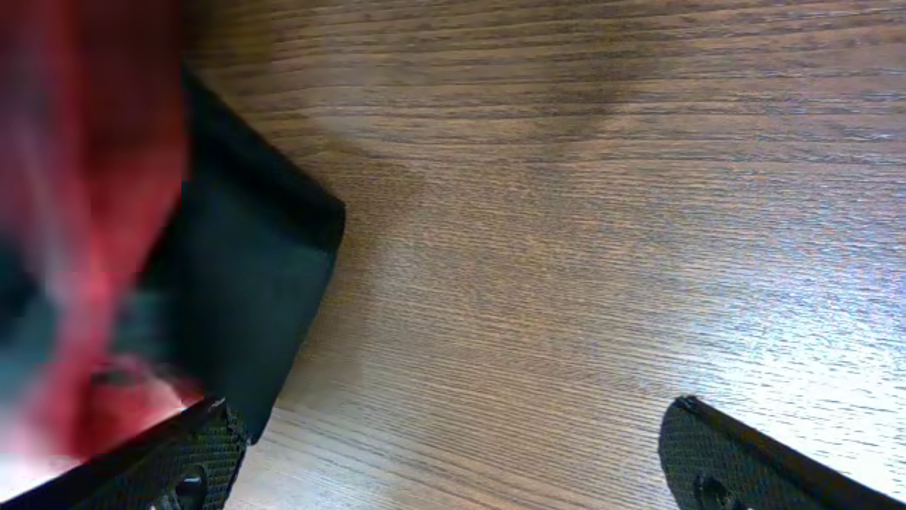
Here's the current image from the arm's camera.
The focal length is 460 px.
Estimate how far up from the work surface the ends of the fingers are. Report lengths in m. 0.082 m.
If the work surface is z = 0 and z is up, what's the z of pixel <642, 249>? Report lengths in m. 0.000 m.
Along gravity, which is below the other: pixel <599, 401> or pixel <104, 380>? Pixel <599, 401>.
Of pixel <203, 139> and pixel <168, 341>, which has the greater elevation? Pixel <168, 341>.
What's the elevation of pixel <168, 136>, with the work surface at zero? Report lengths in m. 0.028 m.
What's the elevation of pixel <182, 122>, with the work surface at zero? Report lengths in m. 0.021 m.
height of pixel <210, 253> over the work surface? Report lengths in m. 0.027 m.
